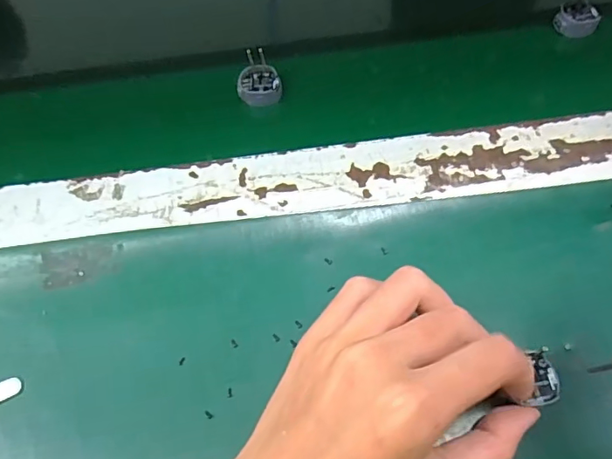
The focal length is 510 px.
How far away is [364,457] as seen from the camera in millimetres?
173

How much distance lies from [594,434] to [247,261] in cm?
19.0

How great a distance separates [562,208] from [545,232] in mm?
19

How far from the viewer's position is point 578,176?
0.292 m

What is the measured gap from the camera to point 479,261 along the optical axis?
0.908ft

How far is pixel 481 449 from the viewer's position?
0.680 feet

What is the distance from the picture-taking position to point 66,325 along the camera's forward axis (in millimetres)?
272

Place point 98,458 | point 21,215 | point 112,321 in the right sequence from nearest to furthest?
point 98,458
point 112,321
point 21,215

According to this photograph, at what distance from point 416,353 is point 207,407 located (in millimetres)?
115

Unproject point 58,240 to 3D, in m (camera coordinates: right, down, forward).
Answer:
(-0.142, 0.007, 0.301)

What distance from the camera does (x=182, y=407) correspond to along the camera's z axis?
0.250 m

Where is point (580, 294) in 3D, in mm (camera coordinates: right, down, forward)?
(144, 34, 263)

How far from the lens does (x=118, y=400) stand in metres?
0.254

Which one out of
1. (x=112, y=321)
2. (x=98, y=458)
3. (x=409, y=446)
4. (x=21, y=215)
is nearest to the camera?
(x=409, y=446)

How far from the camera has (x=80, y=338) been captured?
269mm

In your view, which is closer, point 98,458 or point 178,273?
point 98,458

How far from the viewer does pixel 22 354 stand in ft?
0.886

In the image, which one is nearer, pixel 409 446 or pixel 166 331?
pixel 409 446

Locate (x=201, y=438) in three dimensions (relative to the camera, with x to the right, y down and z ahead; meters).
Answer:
(-0.049, 0.100, 0.243)

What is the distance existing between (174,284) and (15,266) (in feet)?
0.298

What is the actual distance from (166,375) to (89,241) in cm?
9.1

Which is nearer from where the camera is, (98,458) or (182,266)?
(98,458)
